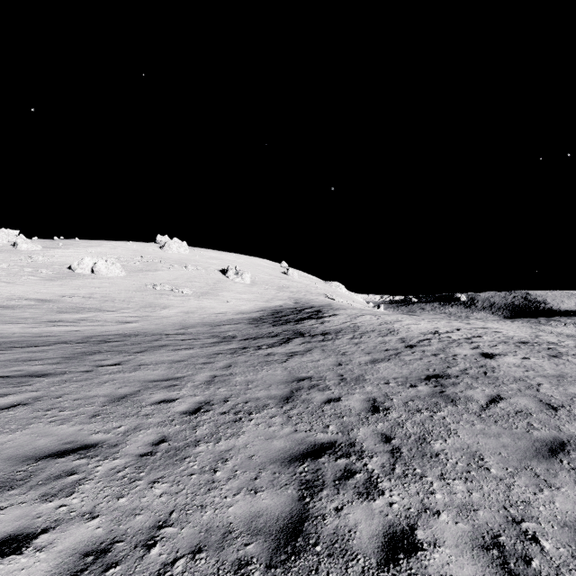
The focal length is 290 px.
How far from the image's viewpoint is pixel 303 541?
3100mm

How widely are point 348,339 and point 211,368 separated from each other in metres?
8.39

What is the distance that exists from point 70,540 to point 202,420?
119 inches

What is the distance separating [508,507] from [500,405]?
3923 millimetres

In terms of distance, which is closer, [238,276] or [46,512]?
[46,512]

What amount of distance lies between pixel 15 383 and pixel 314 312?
1036 inches

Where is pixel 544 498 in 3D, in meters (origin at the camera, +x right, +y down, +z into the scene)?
(3.35, 2.75, 3.77)

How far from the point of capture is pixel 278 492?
386 cm

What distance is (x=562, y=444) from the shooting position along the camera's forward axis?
5074 mm

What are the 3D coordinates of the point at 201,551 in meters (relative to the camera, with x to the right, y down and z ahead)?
(-0.90, 2.72, 2.98)

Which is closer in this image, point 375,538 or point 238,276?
point 375,538

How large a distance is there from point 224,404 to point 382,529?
178 inches

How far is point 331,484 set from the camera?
4023 mm

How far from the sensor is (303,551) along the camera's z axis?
2.98m

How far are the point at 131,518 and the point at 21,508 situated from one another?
141cm

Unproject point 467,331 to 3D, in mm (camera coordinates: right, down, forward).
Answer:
(11816, 2873, 18953)

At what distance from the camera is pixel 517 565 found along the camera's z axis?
2.82 meters

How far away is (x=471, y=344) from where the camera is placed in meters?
14.6

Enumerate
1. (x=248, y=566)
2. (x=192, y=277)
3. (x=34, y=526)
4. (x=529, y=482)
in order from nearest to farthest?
(x=248, y=566) → (x=34, y=526) → (x=529, y=482) → (x=192, y=277)

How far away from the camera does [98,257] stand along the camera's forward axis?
54.5 metres

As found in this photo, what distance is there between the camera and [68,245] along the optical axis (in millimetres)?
60000

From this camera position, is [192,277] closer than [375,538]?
No

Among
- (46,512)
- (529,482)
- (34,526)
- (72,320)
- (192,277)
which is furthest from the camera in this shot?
(192,277)
